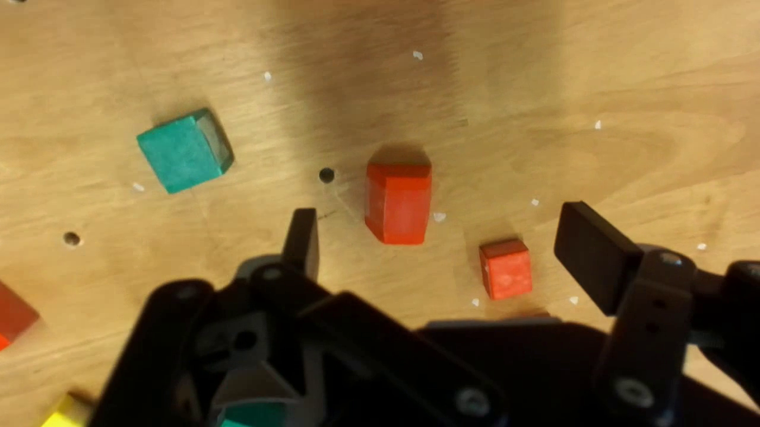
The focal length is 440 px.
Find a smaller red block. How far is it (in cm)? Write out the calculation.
Pixel: (508, 273)
Edge pixels: (501, 240), (511, 297)
Apparent span = sqrt((511 - 501)**2 + (297 - 240)**2) = 58 px
True span ~ 3.8 cm
Depth = focal length * true span / apparent span = 440 * 3.8 / 58 = 28.8 cm
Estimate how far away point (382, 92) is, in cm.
25.3
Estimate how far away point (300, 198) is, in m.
0.27
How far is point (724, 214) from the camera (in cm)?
28.4
